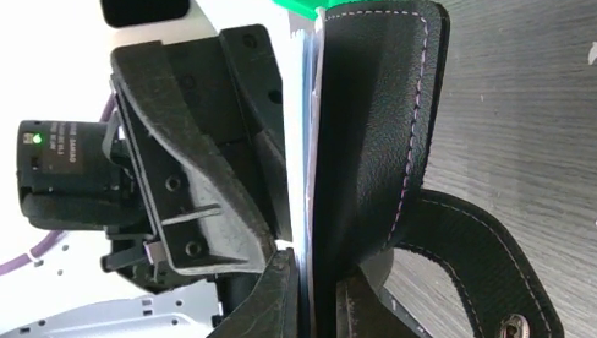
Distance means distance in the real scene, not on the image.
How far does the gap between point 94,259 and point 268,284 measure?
0.30 meters

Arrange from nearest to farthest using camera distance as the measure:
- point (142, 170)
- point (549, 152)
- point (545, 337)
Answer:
point (545, 337) → point (549, 152) → point (142, 170)

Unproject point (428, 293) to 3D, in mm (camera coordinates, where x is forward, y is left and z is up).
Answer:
(367, -93, -89)

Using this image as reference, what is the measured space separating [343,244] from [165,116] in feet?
0.42

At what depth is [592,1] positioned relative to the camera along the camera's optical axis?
183mm

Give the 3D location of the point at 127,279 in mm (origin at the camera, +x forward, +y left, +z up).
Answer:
(378, 120, -79)

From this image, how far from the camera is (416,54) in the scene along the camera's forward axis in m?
0.11

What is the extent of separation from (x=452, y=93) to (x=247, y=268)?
16.8 centimetres

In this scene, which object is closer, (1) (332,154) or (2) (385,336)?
(2) (385,336)

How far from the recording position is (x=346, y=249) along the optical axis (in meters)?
0.12

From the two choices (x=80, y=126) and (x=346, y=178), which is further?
(x=80, y=126)

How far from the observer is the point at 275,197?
9.04 inches

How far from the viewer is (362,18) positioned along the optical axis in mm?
111

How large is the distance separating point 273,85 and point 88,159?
126mm

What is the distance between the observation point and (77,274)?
37.7cm

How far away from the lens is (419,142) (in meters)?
0.11

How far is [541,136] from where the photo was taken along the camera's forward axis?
0.22 meters

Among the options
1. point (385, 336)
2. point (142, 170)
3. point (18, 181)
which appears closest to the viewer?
point (385, 336)

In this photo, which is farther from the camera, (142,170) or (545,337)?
(142,170)

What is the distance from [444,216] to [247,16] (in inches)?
27.82

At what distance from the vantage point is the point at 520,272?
0.12 metres

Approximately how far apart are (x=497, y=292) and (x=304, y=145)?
2.18 inches

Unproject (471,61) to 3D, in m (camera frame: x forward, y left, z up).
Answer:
(0.272, -0.090, 0.055)
